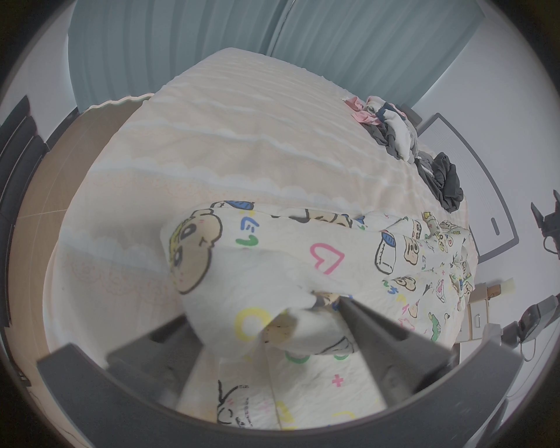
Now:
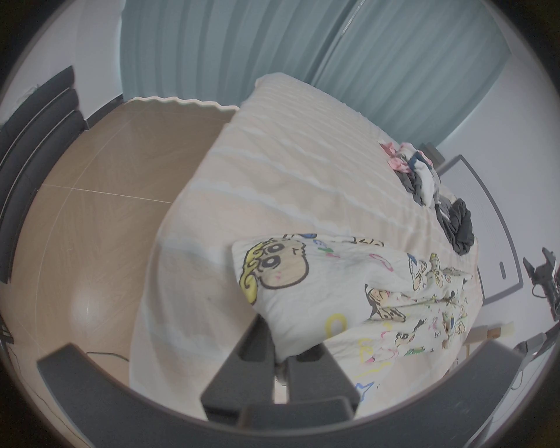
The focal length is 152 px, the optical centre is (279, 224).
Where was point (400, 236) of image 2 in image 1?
[368, 189]
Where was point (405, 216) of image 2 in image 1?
[376, 167]
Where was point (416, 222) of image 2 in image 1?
[393, 176]
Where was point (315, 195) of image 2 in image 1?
[223, 146]
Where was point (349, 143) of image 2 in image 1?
[298, 96]
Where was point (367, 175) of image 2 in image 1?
[318, 123]
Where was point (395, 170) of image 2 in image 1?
[361, 122]
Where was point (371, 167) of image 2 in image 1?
[327, 117]
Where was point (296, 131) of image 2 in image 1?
[220, 90]
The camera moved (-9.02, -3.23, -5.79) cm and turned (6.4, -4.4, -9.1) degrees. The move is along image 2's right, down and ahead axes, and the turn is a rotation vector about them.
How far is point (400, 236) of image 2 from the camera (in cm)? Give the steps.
Same point in image 1: (368, 189)
Lens distortion: too large to triangulate
Estimated depth ≈ 26.3 cm
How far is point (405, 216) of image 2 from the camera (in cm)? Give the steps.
Same point in image 1: (376, 167)
Lens distortion: too large to triangulate
Estimated depth ≈ 31.7 cm
